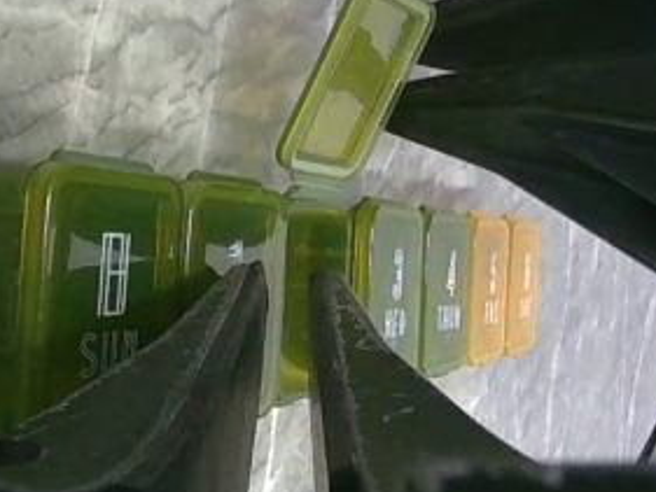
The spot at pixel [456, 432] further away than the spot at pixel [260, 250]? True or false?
false
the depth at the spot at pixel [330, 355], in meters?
0.105
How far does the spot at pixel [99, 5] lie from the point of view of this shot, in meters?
0.154
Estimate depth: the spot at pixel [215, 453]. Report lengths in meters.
0.109
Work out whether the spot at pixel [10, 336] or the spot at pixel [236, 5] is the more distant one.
spot at pixel [236, 5]
